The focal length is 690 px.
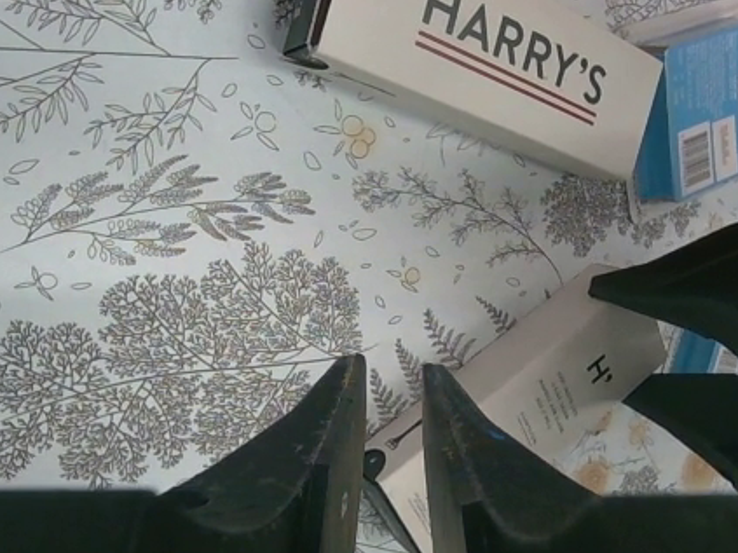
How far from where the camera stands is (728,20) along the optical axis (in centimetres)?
35.6

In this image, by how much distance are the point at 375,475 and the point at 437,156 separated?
14.1 centimetres

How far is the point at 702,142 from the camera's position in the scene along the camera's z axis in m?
0.35

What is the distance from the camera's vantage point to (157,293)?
26.1 cm

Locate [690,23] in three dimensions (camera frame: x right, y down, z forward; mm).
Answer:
(170, -134, 355)

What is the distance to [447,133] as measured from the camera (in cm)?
30.3

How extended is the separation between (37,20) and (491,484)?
0.714ft

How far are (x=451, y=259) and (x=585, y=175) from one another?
0.08 metres

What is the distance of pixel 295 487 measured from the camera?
0.259 feet

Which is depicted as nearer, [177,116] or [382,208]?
[177,116]

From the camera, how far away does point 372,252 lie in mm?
299

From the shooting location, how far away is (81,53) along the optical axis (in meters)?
0.23

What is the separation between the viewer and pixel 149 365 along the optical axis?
265mm

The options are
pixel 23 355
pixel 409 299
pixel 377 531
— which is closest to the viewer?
pixel 23 355

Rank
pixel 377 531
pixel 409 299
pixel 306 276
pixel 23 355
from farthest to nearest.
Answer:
1. pixel 377 531
2. pixel 409 299
3. pixel 306 276
4. pixel 23 355

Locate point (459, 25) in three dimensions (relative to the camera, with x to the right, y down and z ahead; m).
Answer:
(0.034, -0.093, 0.255)

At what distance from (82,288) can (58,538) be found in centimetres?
23.3

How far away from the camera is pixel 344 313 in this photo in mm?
299

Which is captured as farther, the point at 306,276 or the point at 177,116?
the point at 306,276

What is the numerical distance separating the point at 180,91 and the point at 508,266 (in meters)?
0.17

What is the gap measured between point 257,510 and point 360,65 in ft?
0.65

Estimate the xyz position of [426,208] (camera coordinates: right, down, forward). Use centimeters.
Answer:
(2.6, -3.0, 30.6)

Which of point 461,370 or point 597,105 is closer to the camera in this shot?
point 597,105
